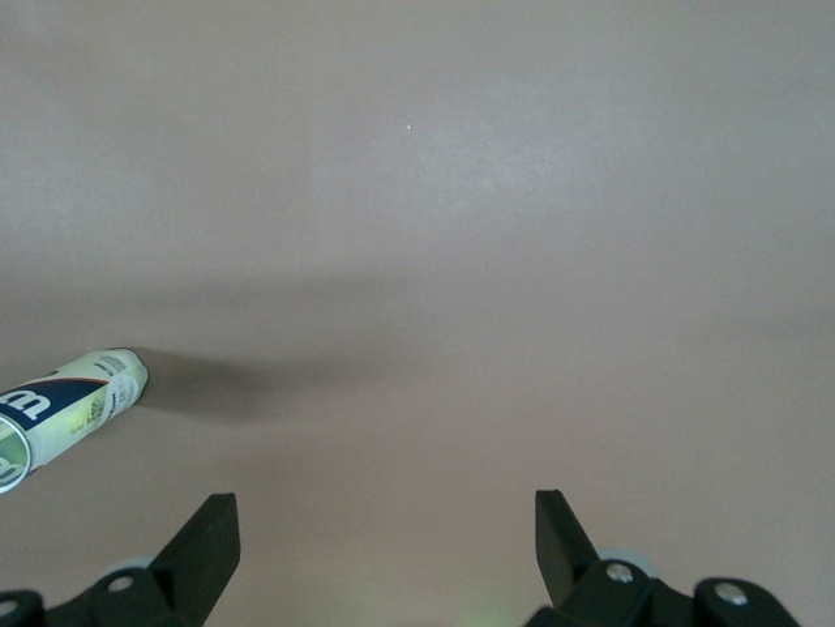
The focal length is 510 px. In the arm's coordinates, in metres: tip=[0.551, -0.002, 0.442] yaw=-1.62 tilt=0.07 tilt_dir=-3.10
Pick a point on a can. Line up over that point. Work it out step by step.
Can: pixel (59, 408)
Spot straight below the gripper: (405, 297)
Gap right in the image ≈ -0.316 m
Gap up in the image ≈ -0.077 m
Image right, in the arm's axes = (cos(yaw), sin(yaw)) = (cos(-1.62), sin(-1.62)) = (-0.049, -0.999)
Image up, in the arm's axes = (-sin(yaw), cos(yaw)) = (0.999, -0.049)
Move = gap right * image right + gap up * image up = -0.316 * (-0.049, -0.999) + (-0.077) * (0.999, -0.049) = (-0.061, 0.319) m
New position = tip + move = (0.551, -0.002) + (-0.061, 0.319) = (0.490, 0.317) m
Distance to move = sqrt((-0.061)^2 + 0.319^2) = 0.325 m
Lined up to begin with (within 0.02 m)? 0.325 >= 0.02, so no
